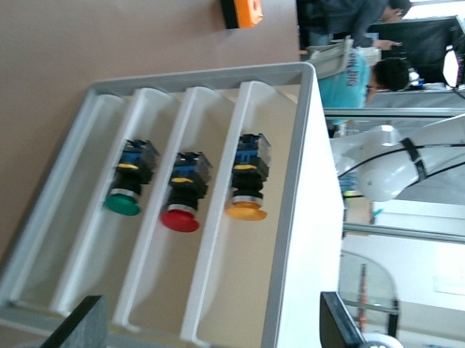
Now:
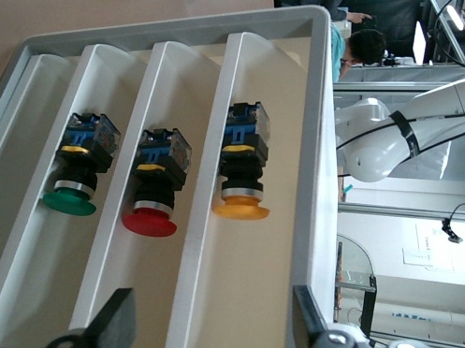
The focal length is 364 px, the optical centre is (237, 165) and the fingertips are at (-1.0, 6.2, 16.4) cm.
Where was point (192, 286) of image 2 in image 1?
[206, 268]
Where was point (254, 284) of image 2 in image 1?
[252, 266]
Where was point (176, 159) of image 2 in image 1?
[200, 174]
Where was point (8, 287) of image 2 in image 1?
[78, 265]
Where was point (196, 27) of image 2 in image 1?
[218, 77]
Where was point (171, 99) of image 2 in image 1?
[199, 129]
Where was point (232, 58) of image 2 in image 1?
[243, 100]
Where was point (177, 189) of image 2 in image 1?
[200, 197]
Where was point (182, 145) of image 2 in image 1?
[205, 164]
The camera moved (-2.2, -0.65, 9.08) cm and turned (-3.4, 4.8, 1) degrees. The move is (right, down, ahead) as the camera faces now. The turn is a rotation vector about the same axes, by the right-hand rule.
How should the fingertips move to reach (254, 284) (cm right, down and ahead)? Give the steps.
Same point in image 1: (252, 266)
Lens distortion: small
Without the rotation = (252, 266) rotated by (3.4, -4.8, -1) degrees = (223, 243)
Parallax in y = 243 - 284 = -41 px
Pixels from centre = 243 - 165 = 78 px
Depth = (focal length · move down - pixels from centre · move ahead) / parallax = (364 · (-0.65) - 78 · 9.08) / (-41) = (-236.6 - 708.24) / (-41) = -944.84 / (-41) = 23.0 cm
Right of the camera = (x - centre x) · depth / focal length = (254 - 237) · 23.0 / 364 = 1.1 cm
Down from the camera = (y - centre y) · depth / focal length = (284 - 165) · 23.0 / 364 = 7.5 cm
From the fingertips = (right, down, depth) - fingertips = (1.1, 7.5, 23.0) - (-1.0, 6.2, 16.4) = (2.1, 1.3, 6.6) cm
Between the fingers? no
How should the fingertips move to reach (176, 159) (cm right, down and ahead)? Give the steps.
Same point in image 1: (200, 174)
Lens distortion: small
Without the rotation = (200, 174) rotated by (3.4, -4.8, -1) degrees = (169, 153)
Parallax in x = 169 - 176 = -7 px, too small to triangulate
Depth by eye ≈ 27.1 cm
Right of the camera = (x - centre x) · depth / focal length = (176 - 237) · 27.1 / 364 = -4.5 cm
Down from the camera = (y - centre y) · depth / focal length = (159 - 165) · 27.1 / 364 = -0.4 cm
From the fingertips = (right, down, depth) - fingertips = (-4.5, -0.4, 27.1) - (-1.0, 6.2, 16.4) = (-3.5, -6.6, 10.7) cm
Between the fingers? no
